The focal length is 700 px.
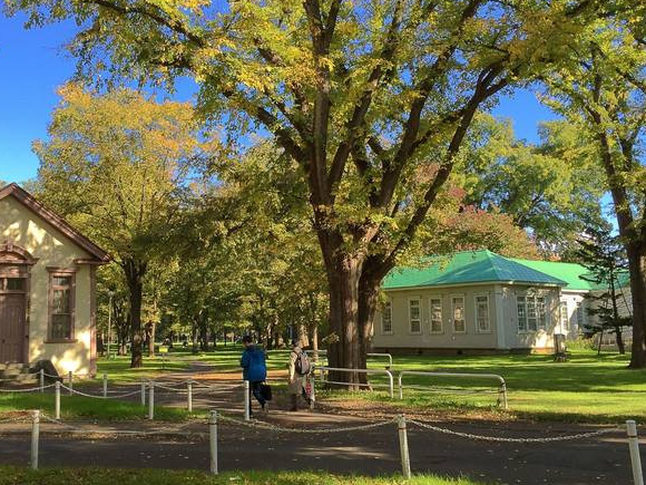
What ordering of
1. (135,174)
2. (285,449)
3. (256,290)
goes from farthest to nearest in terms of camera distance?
(256,290) → (135,174) → (285,449)

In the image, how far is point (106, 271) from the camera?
42777 mm

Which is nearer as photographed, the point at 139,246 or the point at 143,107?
the point at 139,246

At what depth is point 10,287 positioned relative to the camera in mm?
22510

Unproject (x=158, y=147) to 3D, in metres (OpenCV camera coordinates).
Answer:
(-7.14, -4.12, 30.05)

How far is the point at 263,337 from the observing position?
211 feet

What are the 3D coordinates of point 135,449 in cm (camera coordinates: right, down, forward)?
(-284, 314, 1052)

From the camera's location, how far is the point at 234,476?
26.8 ft

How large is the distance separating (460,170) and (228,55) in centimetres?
1112

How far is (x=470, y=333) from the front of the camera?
130 feet

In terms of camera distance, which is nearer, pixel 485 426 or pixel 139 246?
pixel 485 426

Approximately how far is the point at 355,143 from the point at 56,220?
10.8 meters

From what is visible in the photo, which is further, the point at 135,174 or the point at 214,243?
the point at 135,174

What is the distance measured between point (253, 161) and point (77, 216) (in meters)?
10.8

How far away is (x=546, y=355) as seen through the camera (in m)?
38.8

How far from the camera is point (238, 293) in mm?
52793

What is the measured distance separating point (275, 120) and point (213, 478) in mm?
10957

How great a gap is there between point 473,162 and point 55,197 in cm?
1784

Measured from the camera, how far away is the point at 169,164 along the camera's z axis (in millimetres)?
30620

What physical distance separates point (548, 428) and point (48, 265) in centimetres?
1715

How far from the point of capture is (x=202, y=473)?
852 centimetres

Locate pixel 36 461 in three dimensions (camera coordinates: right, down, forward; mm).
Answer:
(-3637, 2770, 8730)

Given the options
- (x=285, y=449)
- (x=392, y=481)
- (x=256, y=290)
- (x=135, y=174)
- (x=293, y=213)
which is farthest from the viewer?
(x=256, y=290)
